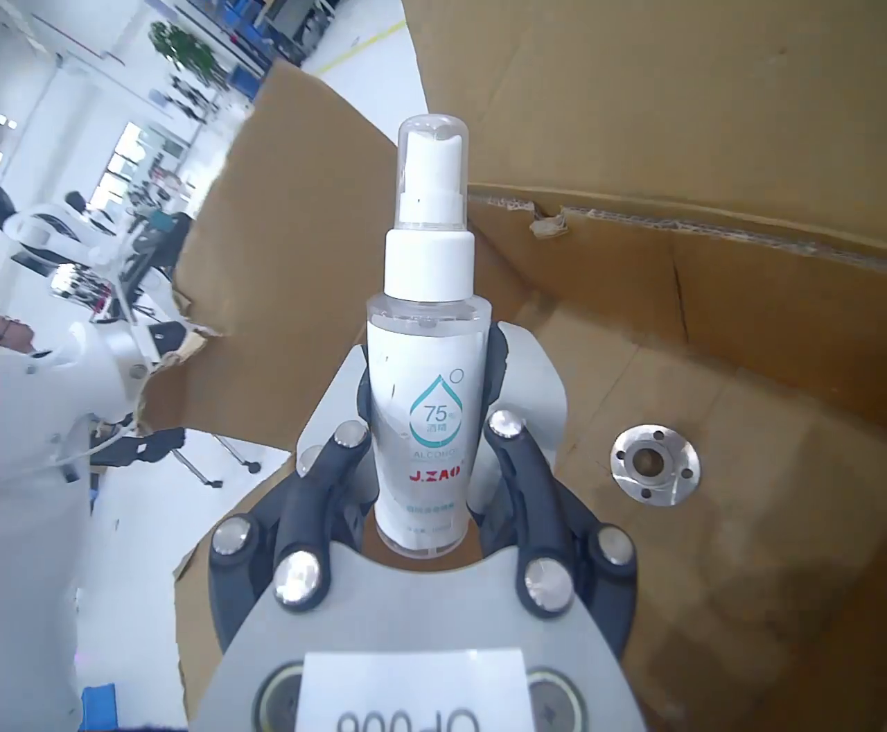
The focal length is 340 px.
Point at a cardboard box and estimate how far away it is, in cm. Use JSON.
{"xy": [694, 291], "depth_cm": 16.4}
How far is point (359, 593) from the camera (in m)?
0.06
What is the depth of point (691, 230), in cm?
12.4
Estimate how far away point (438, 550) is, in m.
0.12
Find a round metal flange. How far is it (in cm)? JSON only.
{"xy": [655, 465], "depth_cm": 22.8}
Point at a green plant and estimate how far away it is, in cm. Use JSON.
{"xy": [184, 52], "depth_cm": 393.5}
